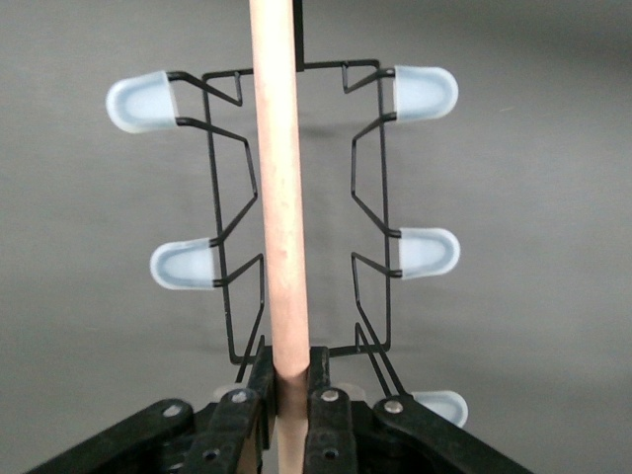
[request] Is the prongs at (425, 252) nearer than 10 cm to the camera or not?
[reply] Nope
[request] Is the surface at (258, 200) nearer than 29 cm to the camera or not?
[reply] Nope
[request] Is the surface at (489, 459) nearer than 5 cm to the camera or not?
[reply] Nope
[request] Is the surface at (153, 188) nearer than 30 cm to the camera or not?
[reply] Nope
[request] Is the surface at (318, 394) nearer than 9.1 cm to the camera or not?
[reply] Nope
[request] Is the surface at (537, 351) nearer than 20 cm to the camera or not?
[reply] Nope
